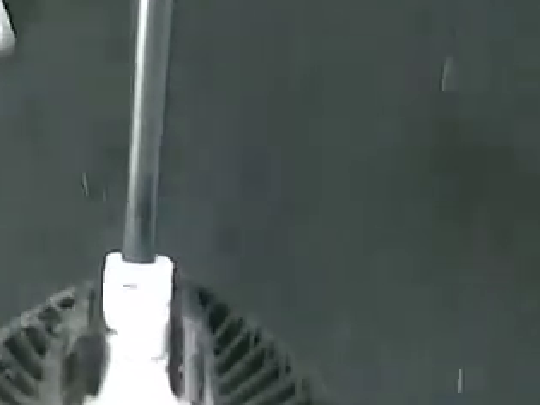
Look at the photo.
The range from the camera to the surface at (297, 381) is 4.1 inches.
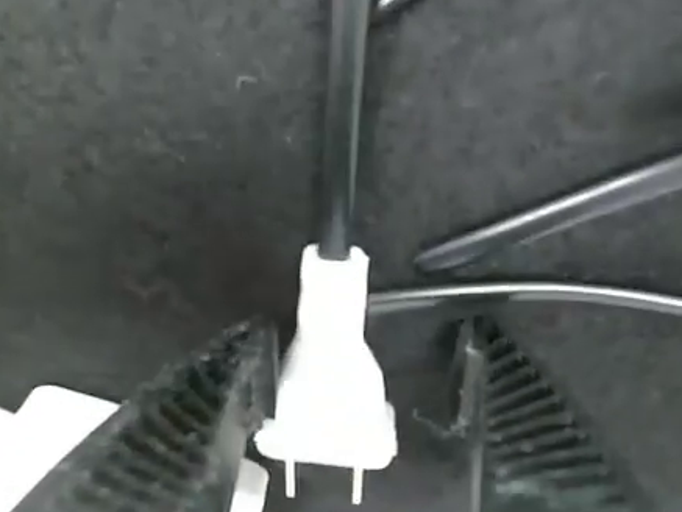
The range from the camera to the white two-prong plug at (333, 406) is 4.9 inches.
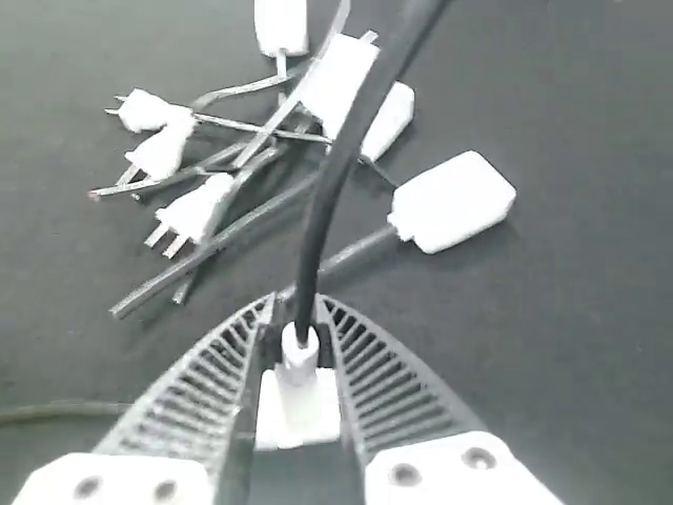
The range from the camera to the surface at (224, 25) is 13.0 inches.
